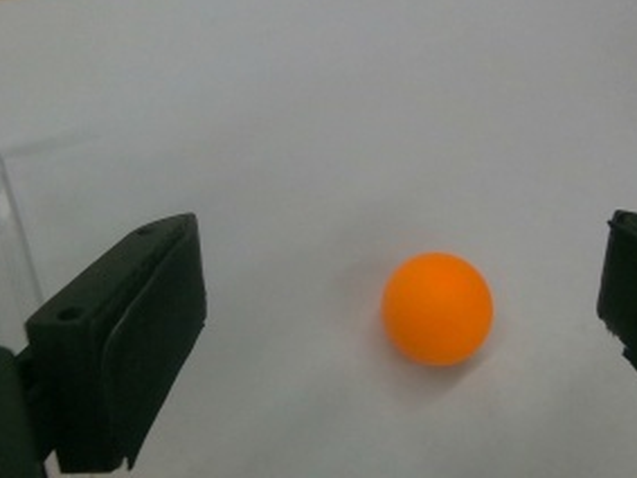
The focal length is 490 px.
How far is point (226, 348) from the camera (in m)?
0.181
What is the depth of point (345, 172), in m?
0.233
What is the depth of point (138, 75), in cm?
24.8
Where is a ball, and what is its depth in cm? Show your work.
Location: (435, 307)
Edges: (381, 310), (494, 310)
Span in the image = 494 - 381 = 113 px
True span ≈ 3.9 cm
Distance = focal length * true span / span in the image = 490 * 3.9 / 113 = 16.9 cm
